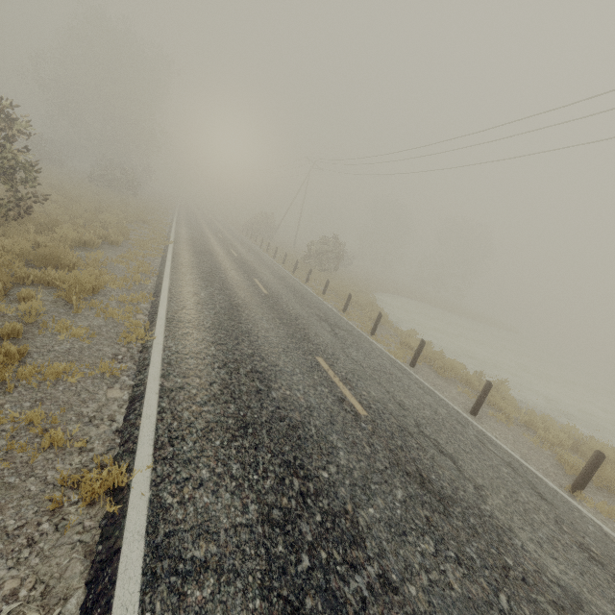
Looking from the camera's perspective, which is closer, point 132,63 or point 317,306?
point 317,306

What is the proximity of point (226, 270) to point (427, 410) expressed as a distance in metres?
10.0

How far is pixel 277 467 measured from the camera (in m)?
3.84

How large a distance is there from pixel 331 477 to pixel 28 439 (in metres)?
3.46

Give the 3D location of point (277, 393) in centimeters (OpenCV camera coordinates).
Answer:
(-54, 152, 545)

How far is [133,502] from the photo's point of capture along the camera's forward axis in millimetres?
2920

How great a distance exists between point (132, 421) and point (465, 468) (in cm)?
528

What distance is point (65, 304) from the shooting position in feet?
20.9

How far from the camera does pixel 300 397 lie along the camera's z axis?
5.57 meters

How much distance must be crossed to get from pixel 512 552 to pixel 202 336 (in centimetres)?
609

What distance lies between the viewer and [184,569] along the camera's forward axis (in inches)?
99.4

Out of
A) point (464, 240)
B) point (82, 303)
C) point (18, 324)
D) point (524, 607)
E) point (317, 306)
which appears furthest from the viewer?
point (464, 240)

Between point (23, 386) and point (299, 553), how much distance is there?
3.96m

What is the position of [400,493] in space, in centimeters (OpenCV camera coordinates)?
(124, 248, 410)

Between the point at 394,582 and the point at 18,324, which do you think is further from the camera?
the point at 18,324

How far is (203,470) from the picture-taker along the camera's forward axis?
3473mm

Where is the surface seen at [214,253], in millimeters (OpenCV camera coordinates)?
(-5098, -2985, 16906)

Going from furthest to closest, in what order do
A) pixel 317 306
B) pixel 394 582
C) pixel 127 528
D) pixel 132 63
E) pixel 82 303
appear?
pixel 132 63 > pixel 317 306 > pixel 82 303 > pixel 394 582 > pixel 127 528

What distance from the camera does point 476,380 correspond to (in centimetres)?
1120

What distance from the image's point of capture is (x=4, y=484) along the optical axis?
9.25 ft

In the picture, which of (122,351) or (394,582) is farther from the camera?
(122,351)

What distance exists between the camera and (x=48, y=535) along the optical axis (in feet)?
8.45
